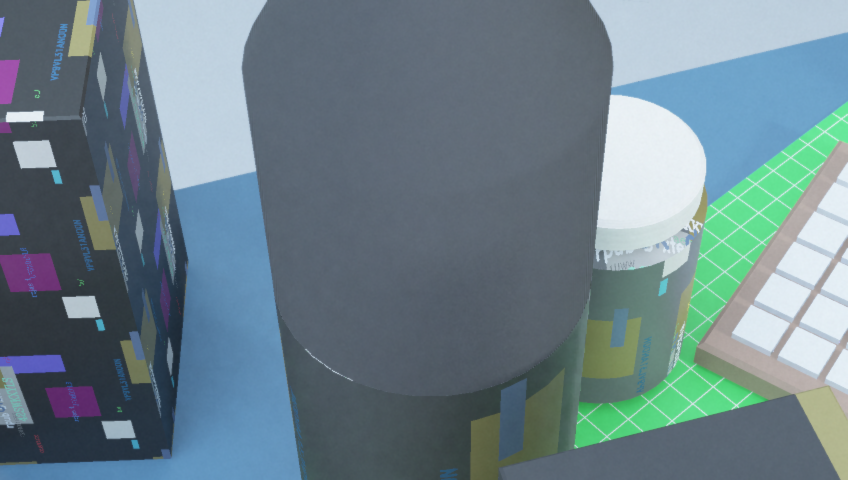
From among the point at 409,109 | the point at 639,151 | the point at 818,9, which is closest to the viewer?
the point at 409,109

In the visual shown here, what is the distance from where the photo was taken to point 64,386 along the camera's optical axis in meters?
0.527

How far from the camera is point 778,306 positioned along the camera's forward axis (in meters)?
0.584

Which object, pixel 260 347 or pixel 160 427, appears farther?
pixel 260 347

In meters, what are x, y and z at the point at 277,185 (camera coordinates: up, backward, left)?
(0.013, -0.358, 0.034)

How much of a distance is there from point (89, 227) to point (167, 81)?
4.485 ft

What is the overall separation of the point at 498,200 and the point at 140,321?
0.207 m

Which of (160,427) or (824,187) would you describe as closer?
(160,427)

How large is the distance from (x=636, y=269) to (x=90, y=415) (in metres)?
0.198

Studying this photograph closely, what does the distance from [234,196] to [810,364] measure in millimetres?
247

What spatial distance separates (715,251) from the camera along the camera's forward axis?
2.048 ft

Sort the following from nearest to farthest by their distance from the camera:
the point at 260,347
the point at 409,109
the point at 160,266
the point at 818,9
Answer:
the point at 409,109, the point at 160,266, the point at 260,347, the point at 818,9

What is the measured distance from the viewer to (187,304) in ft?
2.008

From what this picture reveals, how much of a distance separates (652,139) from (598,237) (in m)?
0.044

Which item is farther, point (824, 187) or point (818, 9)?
point (818, 9)

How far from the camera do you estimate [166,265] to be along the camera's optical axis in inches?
22.40

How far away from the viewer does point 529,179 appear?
0.340 m

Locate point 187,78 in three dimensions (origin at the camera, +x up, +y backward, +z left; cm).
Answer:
(19.1, -180.7, 28.0)

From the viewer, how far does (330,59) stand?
1.082ft

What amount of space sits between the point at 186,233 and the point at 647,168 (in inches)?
8.45

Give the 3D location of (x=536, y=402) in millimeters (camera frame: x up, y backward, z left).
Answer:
(-44, -412, -30)

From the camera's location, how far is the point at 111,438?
55.2 centimetres

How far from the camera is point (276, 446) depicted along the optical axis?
1.862ft
